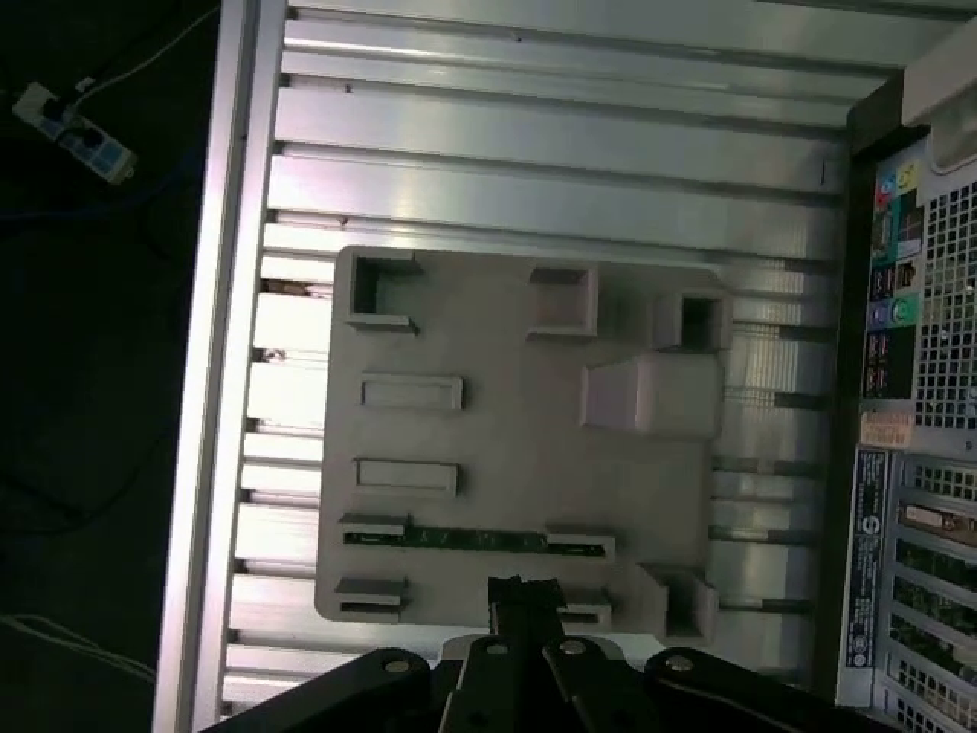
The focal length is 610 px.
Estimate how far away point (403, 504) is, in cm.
33.2
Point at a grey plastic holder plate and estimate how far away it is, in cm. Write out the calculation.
Pixel: (463, 351)
Opposite edges: (326, 432), (710, 456)
Span in the image = √((710 - 326)² + (456 - 432)²) = 385 px
Physical span ≈ 21.5 cm
Depth = focal length × physical span / span in the image = 610 × 21.5 / 385 = 34.1 cm
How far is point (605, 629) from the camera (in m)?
0.313
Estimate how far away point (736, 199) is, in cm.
35.0
